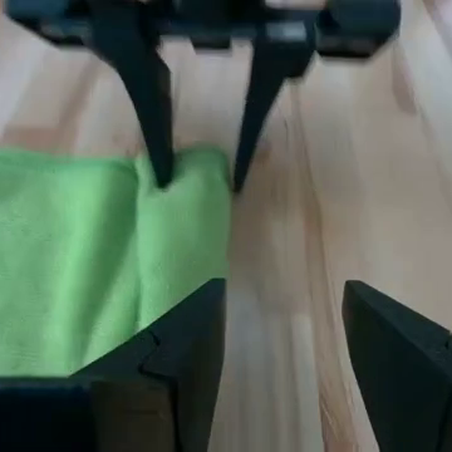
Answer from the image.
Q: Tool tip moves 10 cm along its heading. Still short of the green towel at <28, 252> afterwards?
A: no
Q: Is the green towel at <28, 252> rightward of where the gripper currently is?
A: no
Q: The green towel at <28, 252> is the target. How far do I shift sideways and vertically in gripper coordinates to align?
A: left 12.0 cm and down 2.2 cm
